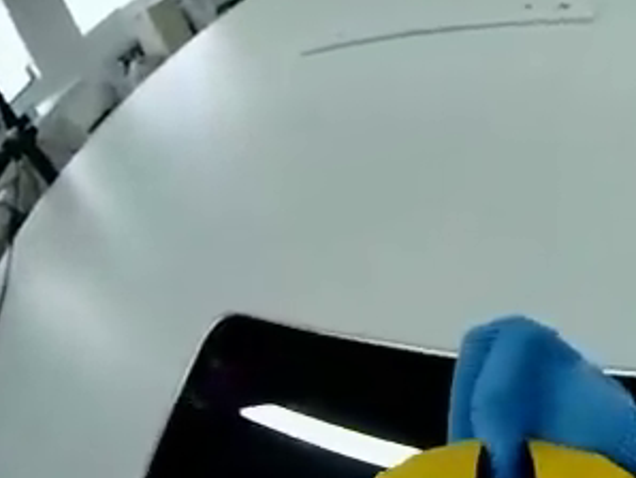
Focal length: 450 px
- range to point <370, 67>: 14.0in
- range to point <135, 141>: 20.7in
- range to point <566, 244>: 6.4in
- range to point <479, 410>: 4.2in
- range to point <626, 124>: 7.4in
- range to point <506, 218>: 7.3in
